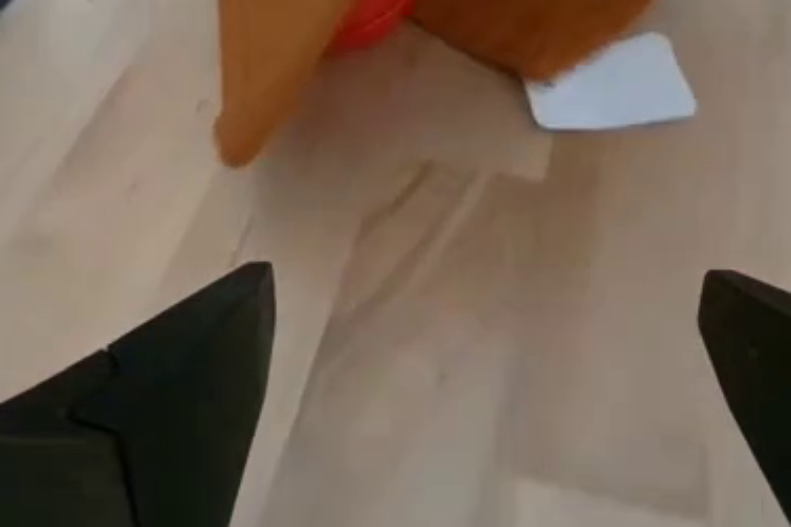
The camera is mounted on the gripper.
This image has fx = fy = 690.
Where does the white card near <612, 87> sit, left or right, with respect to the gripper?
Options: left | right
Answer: right
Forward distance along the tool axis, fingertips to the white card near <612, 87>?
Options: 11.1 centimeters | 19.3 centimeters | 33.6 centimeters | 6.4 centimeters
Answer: 11.1 centimeters
